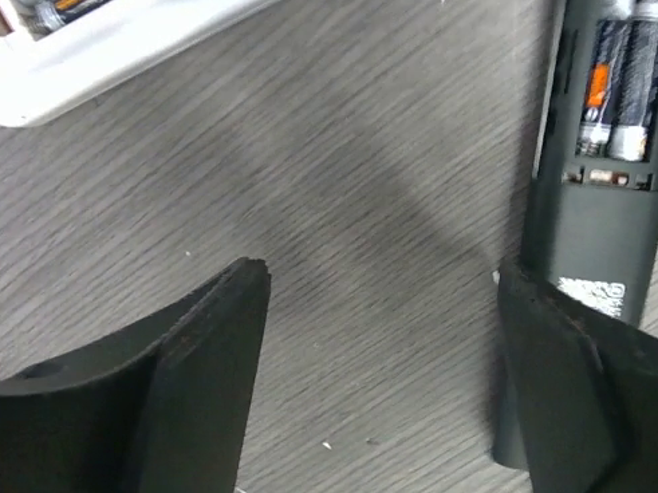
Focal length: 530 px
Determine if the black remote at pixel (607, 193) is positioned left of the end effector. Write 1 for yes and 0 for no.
0
